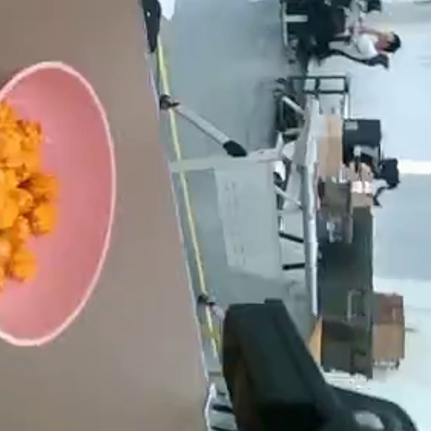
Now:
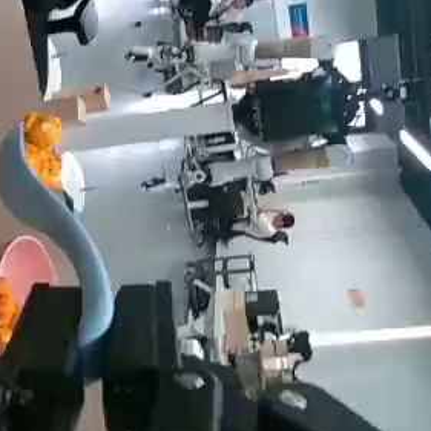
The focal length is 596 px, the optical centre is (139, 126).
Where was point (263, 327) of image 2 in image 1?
[358, 158]
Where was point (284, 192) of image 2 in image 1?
[393, 12]
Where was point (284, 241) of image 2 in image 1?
[384, 65]
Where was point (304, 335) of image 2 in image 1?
[392, 162]
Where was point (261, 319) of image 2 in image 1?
[358, 150]
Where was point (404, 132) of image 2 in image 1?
out of view
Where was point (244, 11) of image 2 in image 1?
out of view
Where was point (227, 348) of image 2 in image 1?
[318, 176]
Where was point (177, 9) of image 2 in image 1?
out of view
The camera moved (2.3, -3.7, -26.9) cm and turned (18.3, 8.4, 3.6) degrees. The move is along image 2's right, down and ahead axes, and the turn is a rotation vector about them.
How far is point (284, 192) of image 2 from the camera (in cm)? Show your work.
Match in image 1: (393, 12)
Lens distortion: small
With the camera's turn undone = (393, 12) rotated by (-18.3, -8.4, -3.6) degrees = (291, 193)
Disparity in x = 291 - 284 = 7 px, too small to triangulate
Depth: about 789.1 cm
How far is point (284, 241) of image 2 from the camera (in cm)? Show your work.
Match in image 1: (384, 65)
Lens distortion: small
With the camera's turn undone = (384, 65) rotated by (-18.3, -8.4, -3.6) degrees = (291, 244)
Disparity in x = 291 - 284 = 7 px, too small to triangulate
Depth: about 738.0 cm
